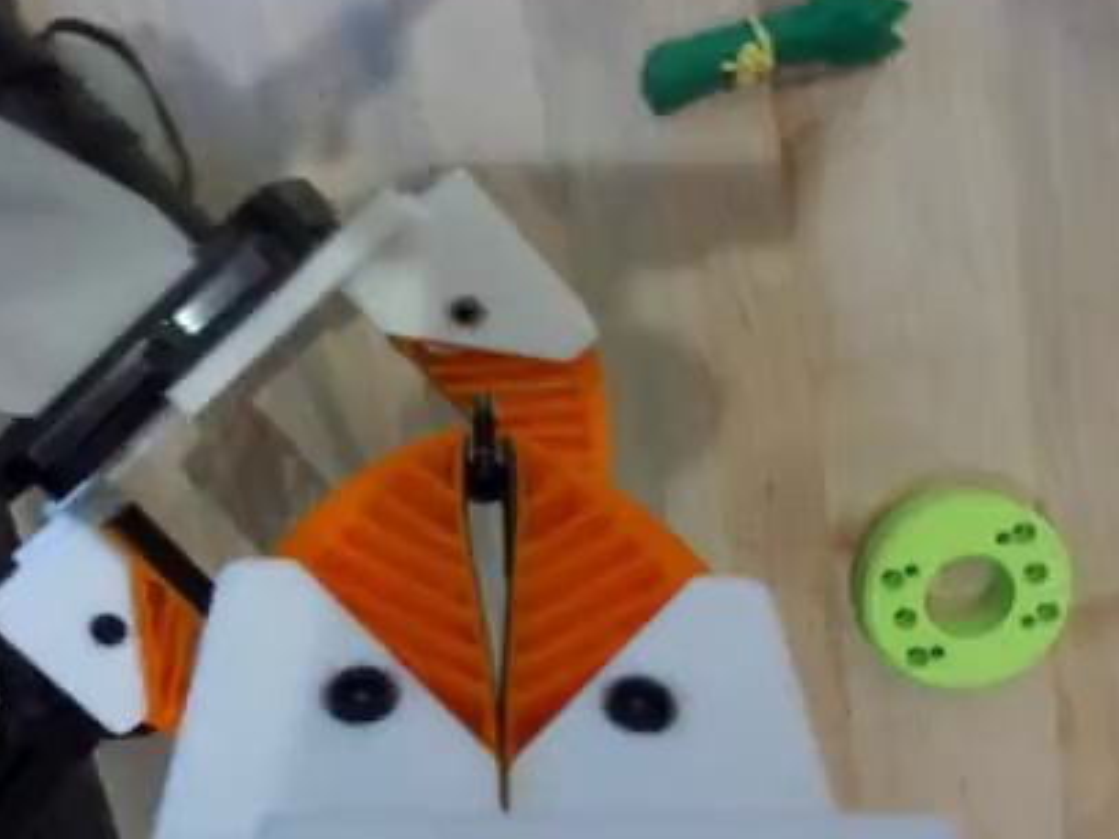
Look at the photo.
### Edge to edge, how wide is the green disc at [958, 645], in m? Format: JSON
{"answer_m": 0.091}

### Which is nearer in depth, the green disc at [958, 645] or the small black screw at [641, 702]? Format: JSON
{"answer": "small black screw"}

